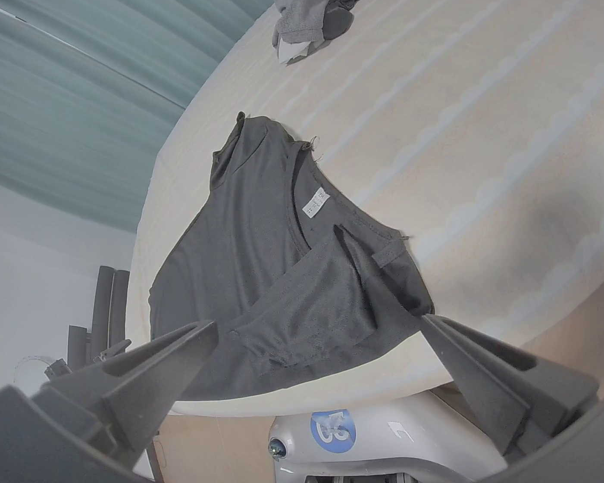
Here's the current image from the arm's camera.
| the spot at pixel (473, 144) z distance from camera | 14 cm |
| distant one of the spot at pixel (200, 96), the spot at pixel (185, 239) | The spot at pixel (200, 96) |
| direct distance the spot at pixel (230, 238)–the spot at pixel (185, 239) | 21 cm |
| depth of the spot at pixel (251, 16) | 96 cm |
